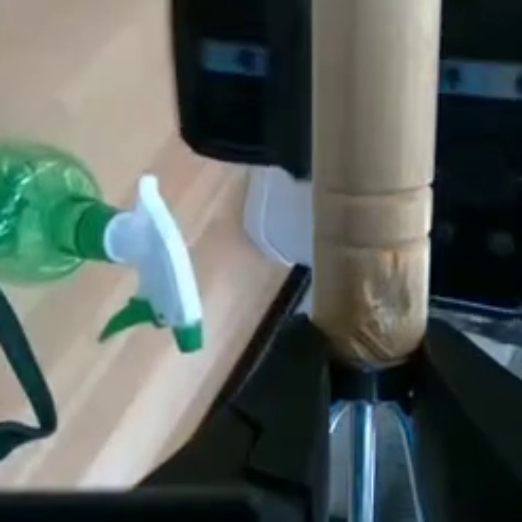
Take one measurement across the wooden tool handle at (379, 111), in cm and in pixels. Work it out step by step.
True size: about 1.6 cm
Endpoints: (315, 111), (436, 111)
Size in the image = 436 - 315 = 121 px
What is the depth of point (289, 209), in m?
0.621
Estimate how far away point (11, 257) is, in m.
0.420
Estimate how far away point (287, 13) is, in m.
0.201
